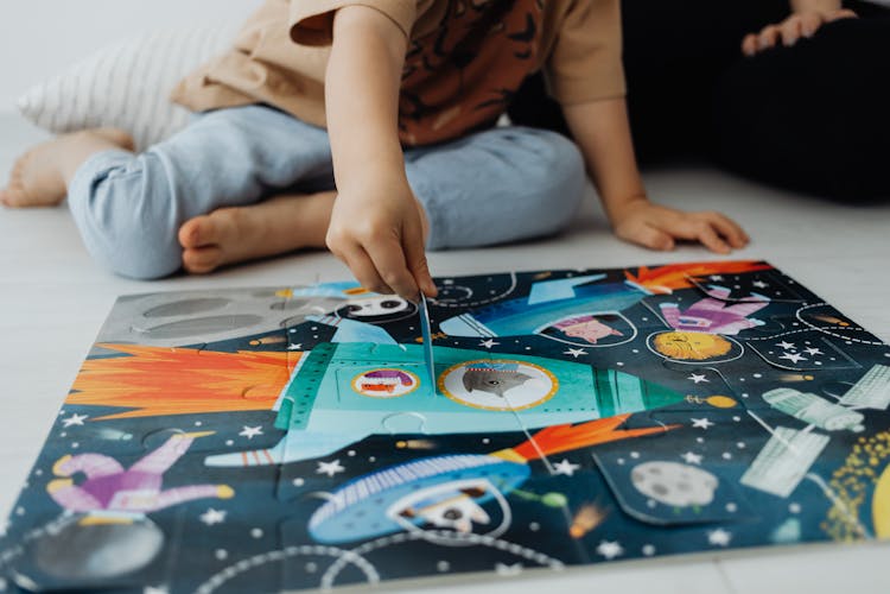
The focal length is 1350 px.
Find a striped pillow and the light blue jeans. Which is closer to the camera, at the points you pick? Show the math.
Striped pillow: at (127, 84), depth ≈ 155.6 cm
Light blue jeans: at (299, 163), depth ≈ 128.7 cm
Compare the depths: 128.7 < 155.6
Closer to the camera: light blue jeans
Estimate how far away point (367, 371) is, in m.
1.01
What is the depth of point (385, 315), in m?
1.11
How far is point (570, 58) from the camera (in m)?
1.35
